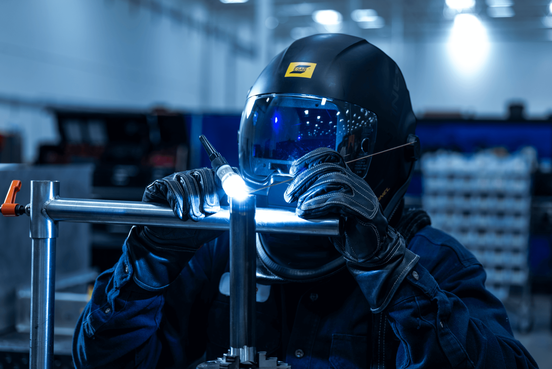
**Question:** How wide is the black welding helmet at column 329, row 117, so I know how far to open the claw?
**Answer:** 0.289 meters.

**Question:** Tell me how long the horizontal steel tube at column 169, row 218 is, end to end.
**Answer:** 0.380 meters.

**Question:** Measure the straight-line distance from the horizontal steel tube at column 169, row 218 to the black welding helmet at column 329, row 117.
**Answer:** 0.348 meters.

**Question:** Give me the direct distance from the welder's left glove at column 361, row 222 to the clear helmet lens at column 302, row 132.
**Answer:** 0.246 meters.

